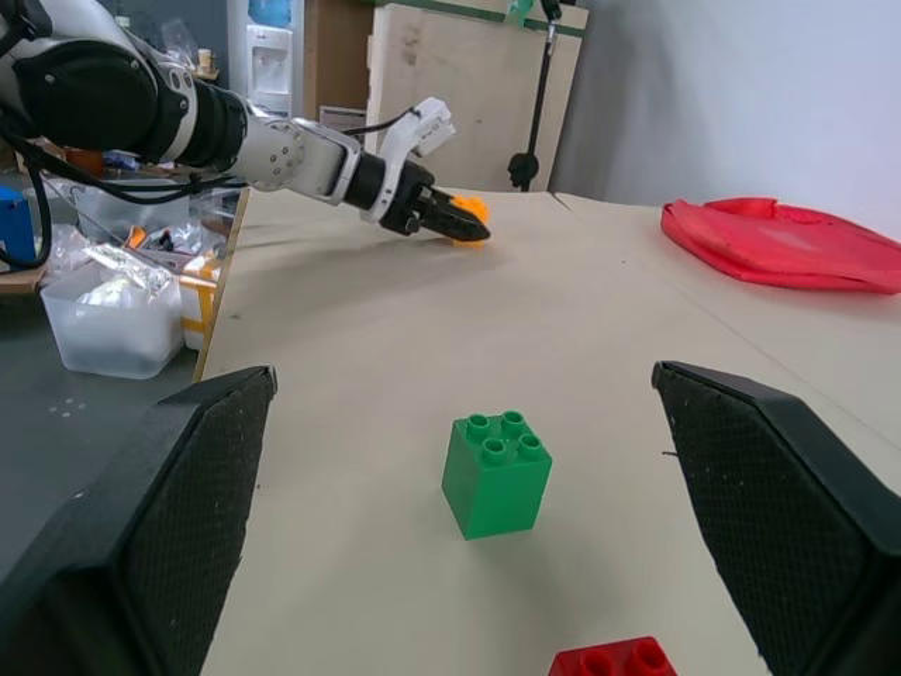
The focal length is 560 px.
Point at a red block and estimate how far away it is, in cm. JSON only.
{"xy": [642, 654], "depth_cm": 14.8}
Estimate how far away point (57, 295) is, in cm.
140.5
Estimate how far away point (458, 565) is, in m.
0.214
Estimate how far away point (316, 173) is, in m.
0.452
